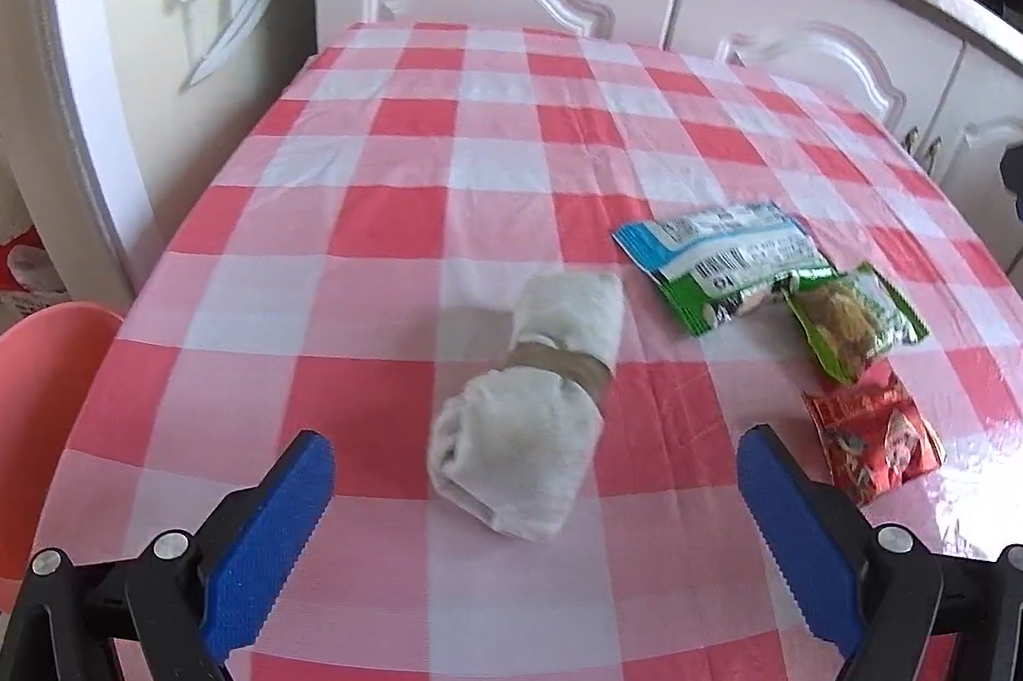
How much distance separates the camera from the red-and-white checked table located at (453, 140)?
309 mm
The rolled white cloth less wide than 17 mm? Answer yes or no.
No
how far is the rolled white cloth located at (529, 408) from the red-and-white checked table in real life
214 mm
